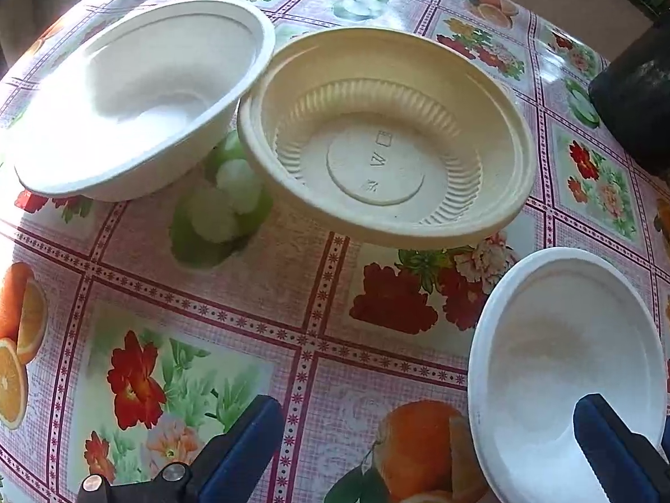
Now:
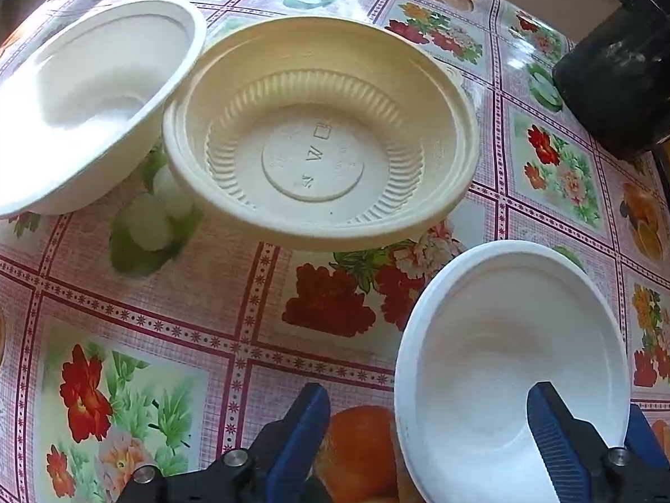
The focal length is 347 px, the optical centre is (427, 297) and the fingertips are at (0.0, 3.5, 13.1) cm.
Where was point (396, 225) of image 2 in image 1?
[461, 229]
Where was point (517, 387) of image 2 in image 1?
[563, 389]
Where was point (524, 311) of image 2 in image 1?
[574, 316]
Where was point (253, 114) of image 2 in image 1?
[316, 118]
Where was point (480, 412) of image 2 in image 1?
[532, 412]
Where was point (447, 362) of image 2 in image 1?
[504, 362]
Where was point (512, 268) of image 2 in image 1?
[568, 274]
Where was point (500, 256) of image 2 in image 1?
[557, 262]
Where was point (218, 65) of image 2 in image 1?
[288, 67]
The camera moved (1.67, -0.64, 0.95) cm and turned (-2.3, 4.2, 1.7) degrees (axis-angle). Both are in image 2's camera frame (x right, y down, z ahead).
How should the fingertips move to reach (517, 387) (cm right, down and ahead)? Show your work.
Same point in image 1: (563, 389)
Lens distortion: too large to triangulate
Estimated depth ~ 17.4 cm
Right of the camera ~ 4.7 cm
Down from the camera ~ 4.7 cm
Offset = (right, down, depth) - fingertips = (4.7, 4.7, 17.4) - (0.0, 3.5, 13.1) = (4.7, 1.2, 4.3) cm
Between the fingers? no
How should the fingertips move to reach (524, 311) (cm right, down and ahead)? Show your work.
Same point in image 1: (574, 316)
Lens distortion: too large to triangulate
Estimated depth ~ 17.1 cm
Right of the camera = (x - centre x) * depth / focal length = (524 - 427) * 17.1 / 347 = 4.8 cm
Down from the camera = (y - centre y) * depth / focal length = (311 - 297) * 17.1 / 347 = 0.7 cm
Offset = (right, down, depth) - fingertips = (4.8, 0.7, 17.1) - (0.0, 3.5, 13.1) = (4.8, -2.8, 4.0) cm
Between the fingers? no
